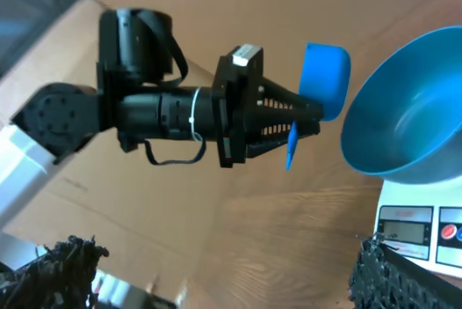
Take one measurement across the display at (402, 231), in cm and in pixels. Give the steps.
Actual size ≈ 4.1 cm
Edges: (384, 230), (423, 233)
Apparent size = √((423 − 384)² + (233 − 230)²) = 39 px
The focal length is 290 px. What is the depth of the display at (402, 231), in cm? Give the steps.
Depth = focal length × actual size / apparent size = 290 × 4.1 / 39 = 30.5 cm
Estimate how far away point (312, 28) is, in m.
0.678
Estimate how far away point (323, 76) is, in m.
0.283
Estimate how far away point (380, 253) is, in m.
0.082
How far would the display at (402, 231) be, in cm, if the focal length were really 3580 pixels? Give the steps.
Depth = focal length × actual size / apparent size = 3580 × 4.1 / 39 = 376.4 cm
